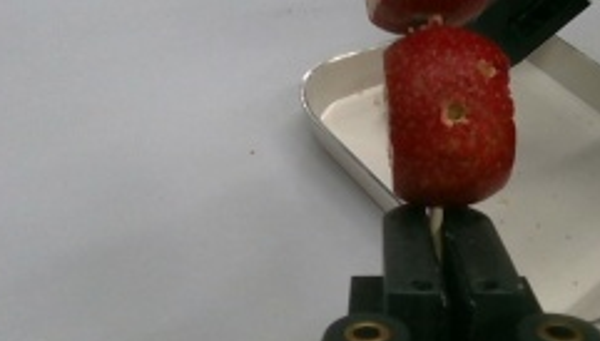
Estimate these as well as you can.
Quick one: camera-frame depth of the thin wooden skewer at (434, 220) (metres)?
0.097 metres
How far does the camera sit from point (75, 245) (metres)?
0.185 metres
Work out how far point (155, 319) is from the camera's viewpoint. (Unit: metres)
0.166 metres
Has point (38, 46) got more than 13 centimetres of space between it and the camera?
Yes
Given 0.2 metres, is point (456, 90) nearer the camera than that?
Yes
